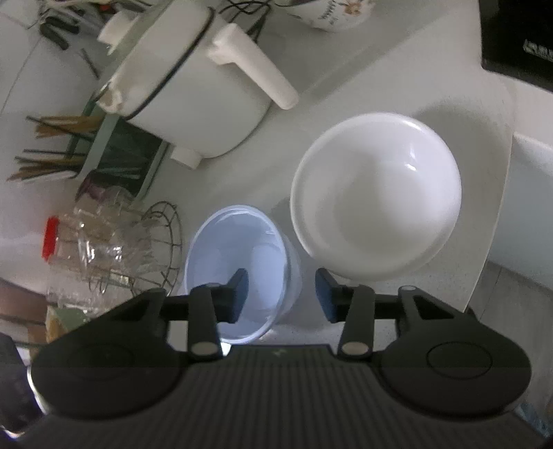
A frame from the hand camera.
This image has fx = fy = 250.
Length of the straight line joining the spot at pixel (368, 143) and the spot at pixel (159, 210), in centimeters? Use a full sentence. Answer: Measured point to point, the spot at pixel (368, 143) and the spot at pixel (159, 210) are 33.1 cm apart.
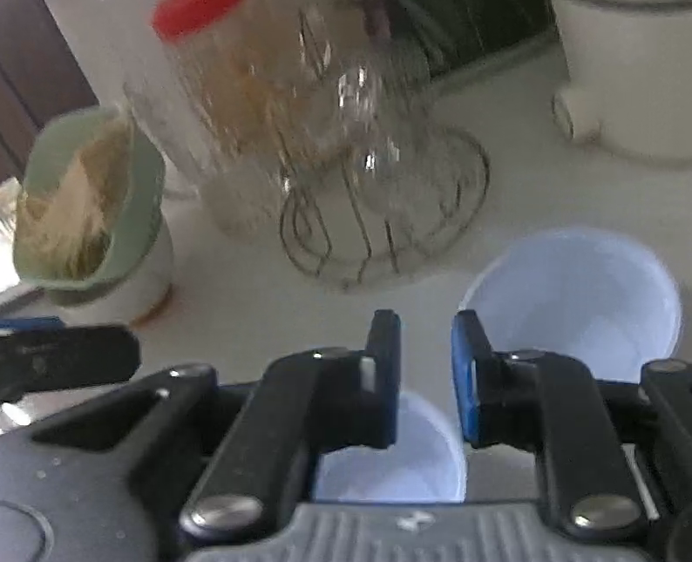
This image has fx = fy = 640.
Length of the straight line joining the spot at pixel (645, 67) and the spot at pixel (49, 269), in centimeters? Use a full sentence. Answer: Measured point to point, the spot at pixel (645, 67) and the spot at pixel (49, 269) are 45.3 cm apart.
